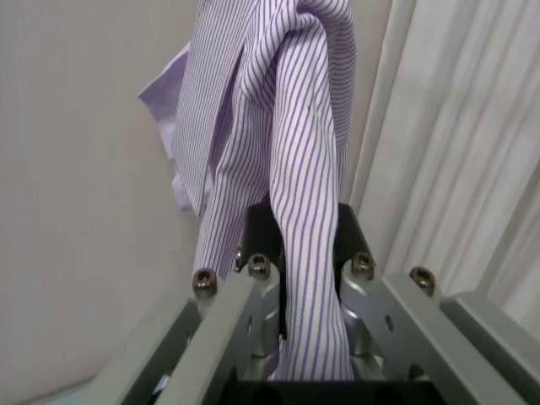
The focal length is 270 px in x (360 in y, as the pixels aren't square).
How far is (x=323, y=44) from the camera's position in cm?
11.9

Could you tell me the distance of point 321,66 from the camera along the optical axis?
0.119 m

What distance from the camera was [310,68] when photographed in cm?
11.8

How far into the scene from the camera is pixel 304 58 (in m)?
0.119
